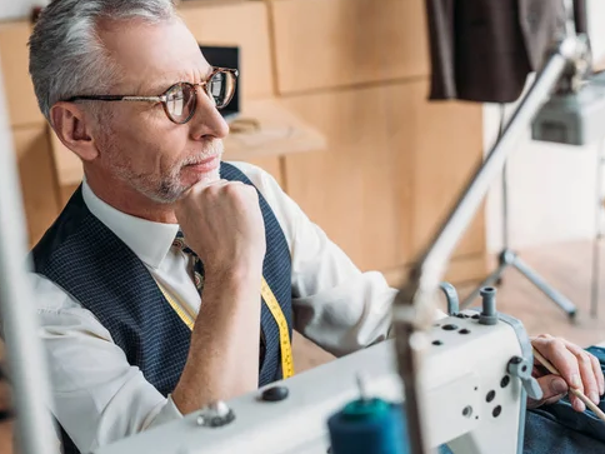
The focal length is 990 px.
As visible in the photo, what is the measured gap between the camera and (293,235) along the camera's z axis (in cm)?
172

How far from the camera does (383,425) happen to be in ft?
2.39

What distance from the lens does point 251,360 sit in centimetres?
132

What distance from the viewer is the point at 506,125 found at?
0.79 metres

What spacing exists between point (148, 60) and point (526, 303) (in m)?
2.60

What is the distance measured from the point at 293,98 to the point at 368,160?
40cm

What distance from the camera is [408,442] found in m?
0.74

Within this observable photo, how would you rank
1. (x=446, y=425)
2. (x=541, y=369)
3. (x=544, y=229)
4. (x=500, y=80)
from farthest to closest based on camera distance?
(x=544, y=229) > (x=500, y=80) > (x=541, y=369) > (x=446, y=425)

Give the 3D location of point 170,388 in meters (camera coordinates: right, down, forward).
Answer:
(-0.20, 0.24, 1.50)

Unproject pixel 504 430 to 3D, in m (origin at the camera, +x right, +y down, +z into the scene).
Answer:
(0.24, 0.24, 1.18)

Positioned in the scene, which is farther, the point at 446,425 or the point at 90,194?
the point at 90,194

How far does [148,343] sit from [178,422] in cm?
47

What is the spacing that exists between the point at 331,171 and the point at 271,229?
2.11 meters

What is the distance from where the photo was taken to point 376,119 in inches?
149

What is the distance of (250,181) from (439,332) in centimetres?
64

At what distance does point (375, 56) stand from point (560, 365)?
2.51 m

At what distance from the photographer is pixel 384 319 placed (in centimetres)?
167

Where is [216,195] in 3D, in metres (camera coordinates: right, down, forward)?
(-0.12, -0.04, 1.41)

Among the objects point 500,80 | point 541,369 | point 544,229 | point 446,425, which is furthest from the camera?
point 544,229

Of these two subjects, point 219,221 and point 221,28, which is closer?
point 219,221

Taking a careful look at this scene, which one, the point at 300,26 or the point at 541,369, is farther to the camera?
the point at 300,26

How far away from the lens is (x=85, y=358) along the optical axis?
1.36m

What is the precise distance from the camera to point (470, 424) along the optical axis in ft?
3.74
